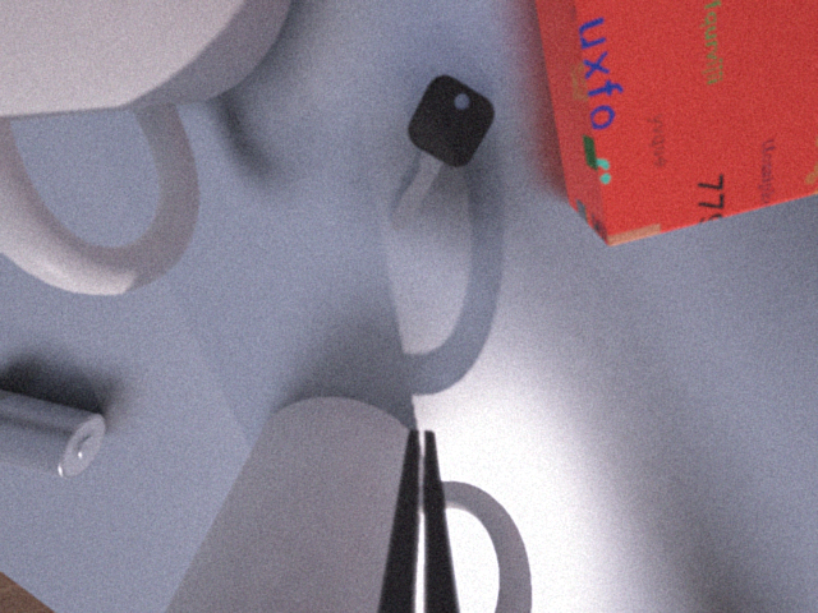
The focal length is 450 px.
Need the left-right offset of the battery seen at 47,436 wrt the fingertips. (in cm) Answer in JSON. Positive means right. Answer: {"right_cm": -14.3}
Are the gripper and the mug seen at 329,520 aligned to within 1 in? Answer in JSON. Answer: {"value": false}
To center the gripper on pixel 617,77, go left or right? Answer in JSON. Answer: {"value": "right"}
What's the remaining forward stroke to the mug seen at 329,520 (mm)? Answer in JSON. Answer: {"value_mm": 18}
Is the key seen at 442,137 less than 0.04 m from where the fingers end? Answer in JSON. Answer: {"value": false}
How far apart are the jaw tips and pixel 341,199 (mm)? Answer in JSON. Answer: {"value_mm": 81}
